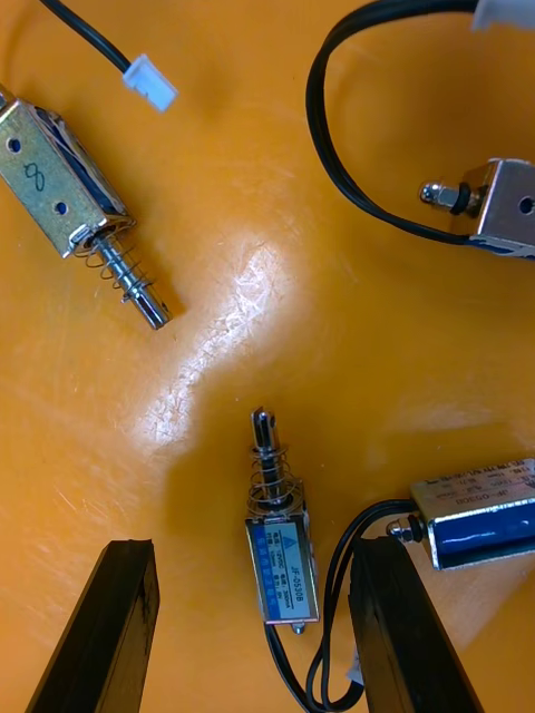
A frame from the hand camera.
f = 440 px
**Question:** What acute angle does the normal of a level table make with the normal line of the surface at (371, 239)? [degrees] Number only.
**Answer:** 0

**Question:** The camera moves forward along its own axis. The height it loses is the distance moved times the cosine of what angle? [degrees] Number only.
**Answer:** 15

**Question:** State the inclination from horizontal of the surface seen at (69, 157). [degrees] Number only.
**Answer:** 85

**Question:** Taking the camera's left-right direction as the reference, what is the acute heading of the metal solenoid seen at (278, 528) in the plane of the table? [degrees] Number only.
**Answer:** 82

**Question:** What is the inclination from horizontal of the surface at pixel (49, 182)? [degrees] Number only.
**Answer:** 1

